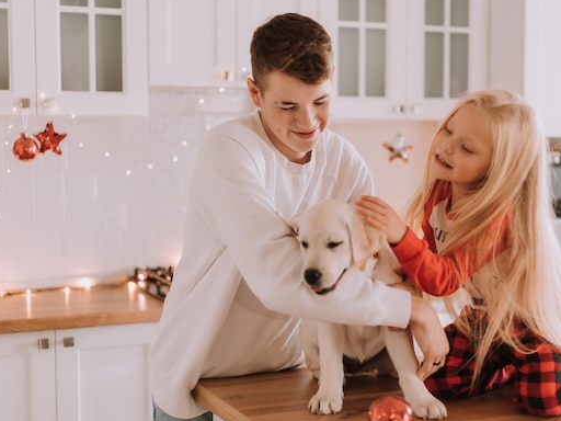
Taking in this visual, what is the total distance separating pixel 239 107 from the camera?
3465mm

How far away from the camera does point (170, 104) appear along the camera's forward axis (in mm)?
3384

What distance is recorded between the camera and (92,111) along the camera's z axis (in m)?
2.97

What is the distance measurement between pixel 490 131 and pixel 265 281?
499 mm

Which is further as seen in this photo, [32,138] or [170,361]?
[32,138]

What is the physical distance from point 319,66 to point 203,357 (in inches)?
22.2

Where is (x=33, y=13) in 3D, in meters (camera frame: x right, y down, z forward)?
(-0.81, -0.65, 2.89)

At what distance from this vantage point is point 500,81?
11.6ft

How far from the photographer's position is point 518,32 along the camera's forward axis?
342 centimetres

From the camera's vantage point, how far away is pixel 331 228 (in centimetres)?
137

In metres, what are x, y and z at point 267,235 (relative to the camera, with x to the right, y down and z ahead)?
(-0.02, 0.04, 1.44)

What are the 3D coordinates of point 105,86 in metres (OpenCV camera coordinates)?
(-0.60, -0.43, 3.01)

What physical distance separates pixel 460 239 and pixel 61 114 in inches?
69.9

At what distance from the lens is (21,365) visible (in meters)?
2.71

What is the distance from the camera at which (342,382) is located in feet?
4.79

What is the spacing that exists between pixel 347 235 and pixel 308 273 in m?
0.09

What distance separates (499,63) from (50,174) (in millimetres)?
1819

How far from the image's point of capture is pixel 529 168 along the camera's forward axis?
5.09 feet

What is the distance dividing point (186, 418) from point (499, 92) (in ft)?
2.79

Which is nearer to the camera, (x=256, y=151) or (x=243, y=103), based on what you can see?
(x=256, y=151)

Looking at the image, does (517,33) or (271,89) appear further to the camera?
(517,33)
